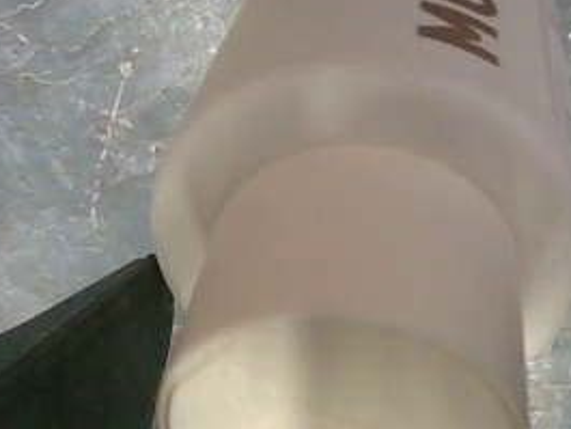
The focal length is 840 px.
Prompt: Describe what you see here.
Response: A pale, rounded object with partly visible brown lettering is seen up close over a grey stone-patterned surface, with a dark angular shape at the lower left.

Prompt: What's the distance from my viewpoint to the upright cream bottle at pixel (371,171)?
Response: I'd estimate 10.5 cm.

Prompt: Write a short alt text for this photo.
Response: Close-up of a pale cylindrical container against a mottled grey surface.

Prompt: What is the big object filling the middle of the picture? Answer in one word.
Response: Container

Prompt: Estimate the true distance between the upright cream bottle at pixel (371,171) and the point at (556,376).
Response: Around 23.6 cm.

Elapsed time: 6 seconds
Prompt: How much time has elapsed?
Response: 6 seconds

